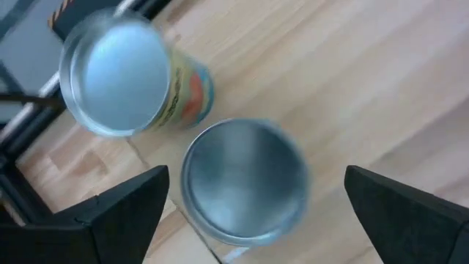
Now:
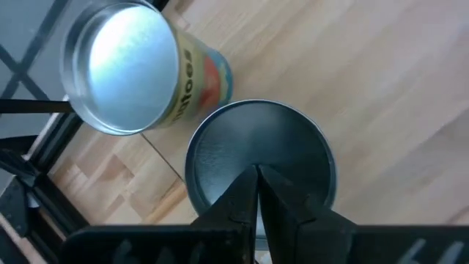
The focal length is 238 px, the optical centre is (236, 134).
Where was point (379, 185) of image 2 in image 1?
[335, 199]
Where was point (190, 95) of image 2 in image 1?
[175, 106]
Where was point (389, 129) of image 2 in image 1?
[345, 151]
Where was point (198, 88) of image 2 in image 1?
[183, 100]
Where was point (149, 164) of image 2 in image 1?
[126, 163]
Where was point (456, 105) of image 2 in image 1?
[399, 137]
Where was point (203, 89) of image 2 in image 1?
[187, 101]
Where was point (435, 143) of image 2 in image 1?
[384, 166]
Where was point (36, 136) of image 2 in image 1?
[5, 124]
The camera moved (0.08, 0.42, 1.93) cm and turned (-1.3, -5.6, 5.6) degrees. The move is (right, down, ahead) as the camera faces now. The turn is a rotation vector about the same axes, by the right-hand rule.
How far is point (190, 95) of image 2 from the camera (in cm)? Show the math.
Match in image 1: (175, 106)
Lens distortion: small
Corrected for the turn = (175, 106) rotated by (1.3, 5.6, -5.6) degrees = (196, 106)
Disparity in y = 106 - 95 = 11 px
Pixels from centre = 106 - 134 = -28 px
Depth = (focal length * move down - pixels from centre * move ahead) / disparity = (238 * 0.42 - (-28) * 1.93) / 11 = (99.96 - (-54.04)) / 11 = 154 / 11 = 14.0 cm
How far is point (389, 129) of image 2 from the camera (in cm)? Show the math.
Match in image 1: (345, 151)
Lens distortion: small
Corrected for the turn = (345, 151) rotated by (1.3, 5.6, -5.6) degrees = (375, 134)
Disparity in x = 375 - 389 = -14 px
Pixels from centre = 375 - 236 = 139 px
Depth = (focal length * move right - pixels from centre * move ahead) / disparity = (238 * 0.08 - 139 * 1.93) / (-14) = (19.04 - 268.27) / (-14) = -249.23 / (-14) = 17.8 cm
